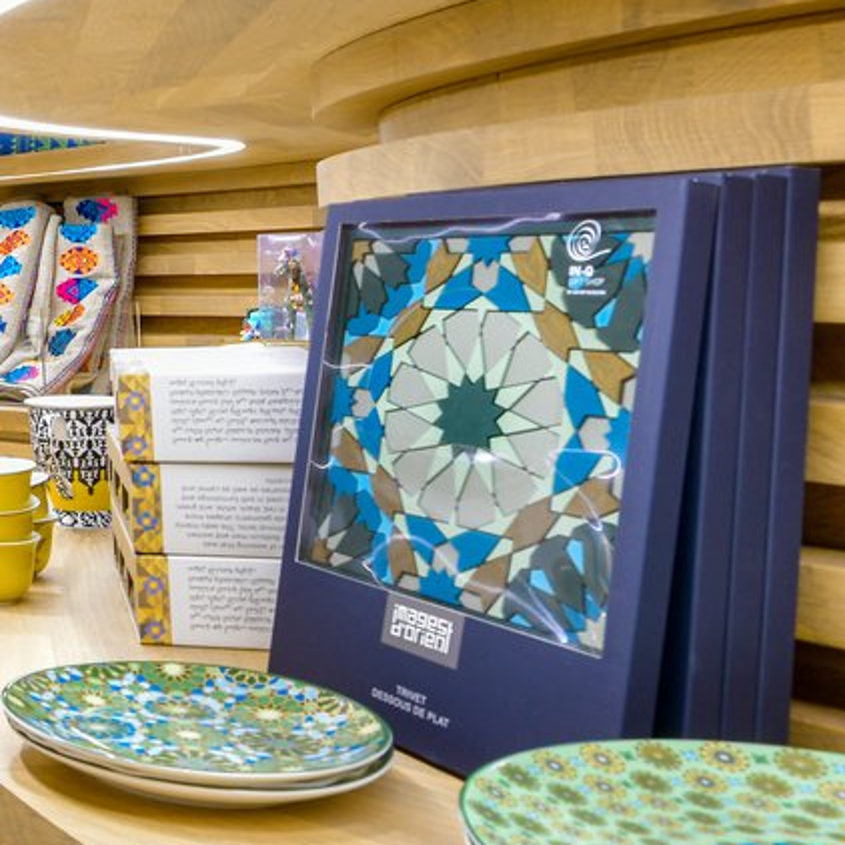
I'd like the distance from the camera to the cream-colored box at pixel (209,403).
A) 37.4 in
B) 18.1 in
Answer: A
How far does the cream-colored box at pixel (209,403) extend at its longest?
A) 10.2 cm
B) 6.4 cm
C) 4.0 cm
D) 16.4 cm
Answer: A
